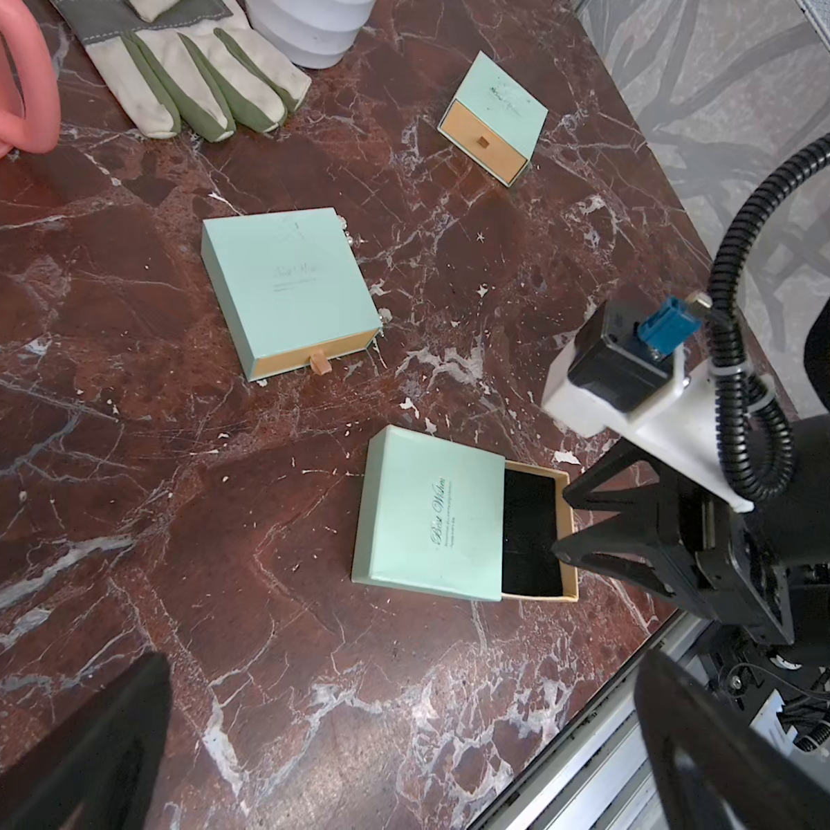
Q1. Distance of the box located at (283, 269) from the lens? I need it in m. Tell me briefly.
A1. It's roughly 0.304 meters from the lens.

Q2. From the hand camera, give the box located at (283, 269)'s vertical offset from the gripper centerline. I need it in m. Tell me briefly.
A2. I'd say 0.029 meters up.

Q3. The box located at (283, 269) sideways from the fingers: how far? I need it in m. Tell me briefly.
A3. My estimate is 0.078 meters left.

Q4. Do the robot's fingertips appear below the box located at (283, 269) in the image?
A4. Yes.

